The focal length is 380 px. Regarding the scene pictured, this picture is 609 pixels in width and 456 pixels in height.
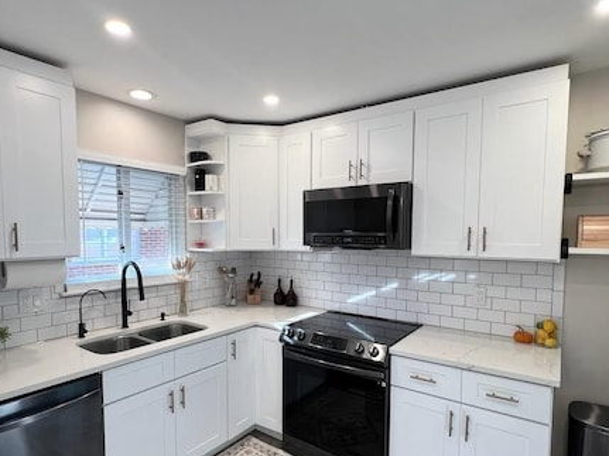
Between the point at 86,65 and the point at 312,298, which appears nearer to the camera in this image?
the point at 86,65

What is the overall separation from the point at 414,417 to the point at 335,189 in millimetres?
1539

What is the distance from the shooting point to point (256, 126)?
10.4 ft

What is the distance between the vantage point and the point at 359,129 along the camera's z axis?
9.06 feet

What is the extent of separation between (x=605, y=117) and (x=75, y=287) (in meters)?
3.30

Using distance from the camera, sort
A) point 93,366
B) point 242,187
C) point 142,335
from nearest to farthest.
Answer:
point 93,366 → point 142,335 → point 242,187

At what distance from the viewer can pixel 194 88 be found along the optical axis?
248 cm

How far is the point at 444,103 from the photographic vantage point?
243 centimetres

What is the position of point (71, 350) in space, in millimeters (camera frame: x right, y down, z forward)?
(-1322, 700, 2067)

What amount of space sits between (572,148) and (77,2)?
2.58 meters

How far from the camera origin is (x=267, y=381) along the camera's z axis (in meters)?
2.79

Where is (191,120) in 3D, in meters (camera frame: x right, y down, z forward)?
(-0.93, -0.86, 3.17)

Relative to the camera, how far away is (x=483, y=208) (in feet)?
7.49

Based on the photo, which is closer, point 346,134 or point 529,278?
point 529,278

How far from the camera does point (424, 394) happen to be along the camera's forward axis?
211cm

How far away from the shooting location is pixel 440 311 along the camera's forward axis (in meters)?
2.70

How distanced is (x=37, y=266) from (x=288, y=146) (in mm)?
1926

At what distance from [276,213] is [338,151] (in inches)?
28.3

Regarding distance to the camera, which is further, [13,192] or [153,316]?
[153,316]

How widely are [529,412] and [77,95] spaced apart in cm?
317

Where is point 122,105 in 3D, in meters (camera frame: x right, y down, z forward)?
(-1.29, -0.85, 2.73)

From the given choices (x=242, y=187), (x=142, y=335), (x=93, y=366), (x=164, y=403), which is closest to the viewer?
(x=93, y=366)

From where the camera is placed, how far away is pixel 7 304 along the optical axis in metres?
2.08
